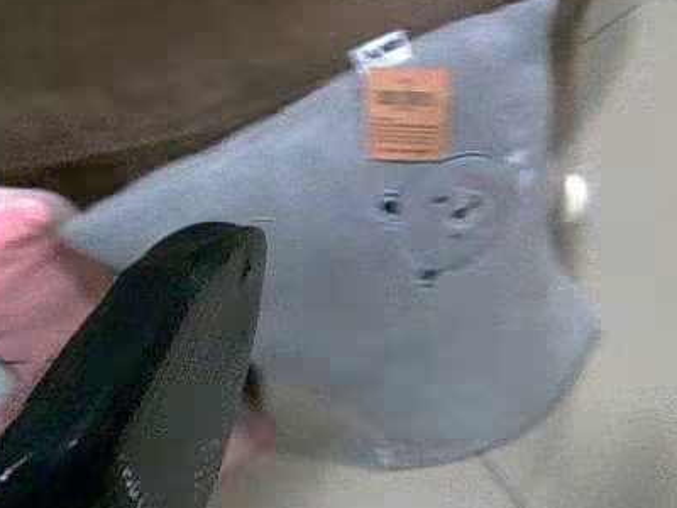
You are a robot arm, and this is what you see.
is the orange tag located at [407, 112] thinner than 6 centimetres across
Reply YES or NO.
YES.
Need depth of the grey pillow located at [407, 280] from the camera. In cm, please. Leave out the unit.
39.0
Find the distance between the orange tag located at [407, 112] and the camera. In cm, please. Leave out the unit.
35.7
